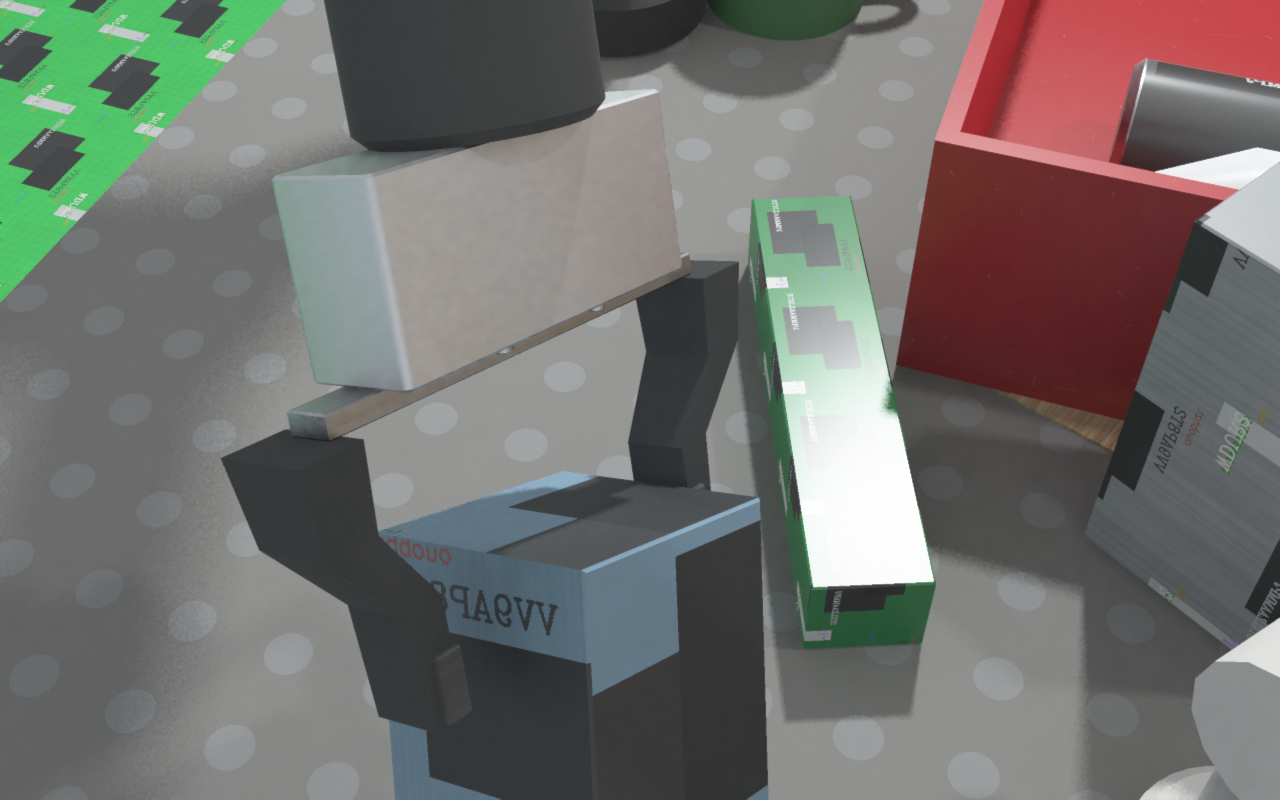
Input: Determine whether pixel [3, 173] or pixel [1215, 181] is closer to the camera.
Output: pixel [1215, 181]
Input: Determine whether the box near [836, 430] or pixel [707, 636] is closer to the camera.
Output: pixel [707, 636]
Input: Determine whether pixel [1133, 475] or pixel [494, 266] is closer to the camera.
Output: pixel [494, 266]
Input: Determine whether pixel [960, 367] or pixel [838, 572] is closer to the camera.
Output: pixel [838, 572]
